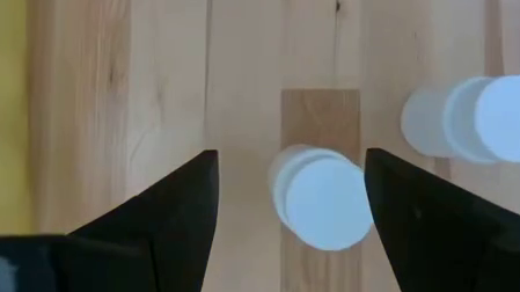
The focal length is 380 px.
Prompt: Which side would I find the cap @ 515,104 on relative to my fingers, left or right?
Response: right

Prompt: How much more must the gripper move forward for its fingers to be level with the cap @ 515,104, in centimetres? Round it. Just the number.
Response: 4

